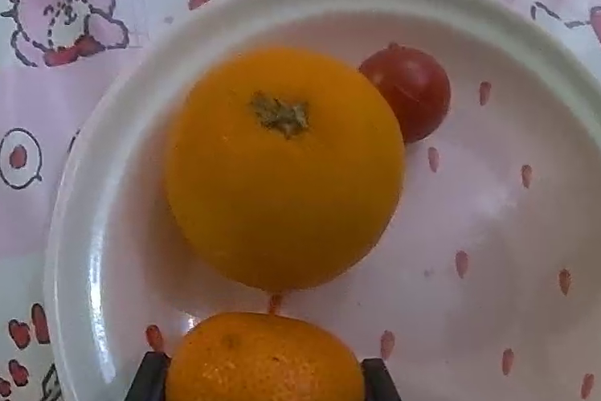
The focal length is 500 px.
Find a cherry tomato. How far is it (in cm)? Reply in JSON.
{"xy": [408, 78], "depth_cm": 13.7}
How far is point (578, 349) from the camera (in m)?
0.144
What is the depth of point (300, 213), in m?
0.109
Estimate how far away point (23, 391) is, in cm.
13.0
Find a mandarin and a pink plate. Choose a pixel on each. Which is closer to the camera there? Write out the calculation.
Mandarin: pixel (283, 157), depth: about 10.5 cm
Pink plate: pixel (515, 296), depth: about 15.2 cm
Compare the depths: 10.5 < 15.2
Closer to the camera: mandarin
